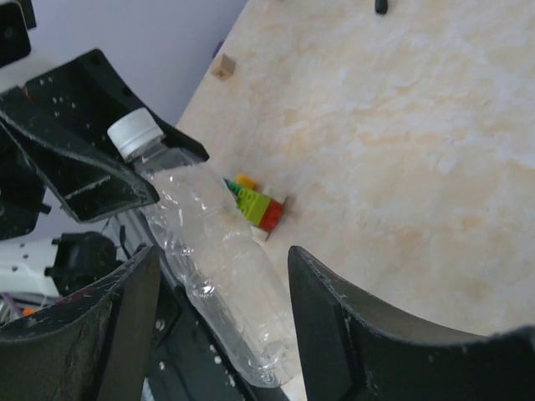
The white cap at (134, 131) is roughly 2.9 cm across.
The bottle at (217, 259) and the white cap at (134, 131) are 9.4 cm apart.
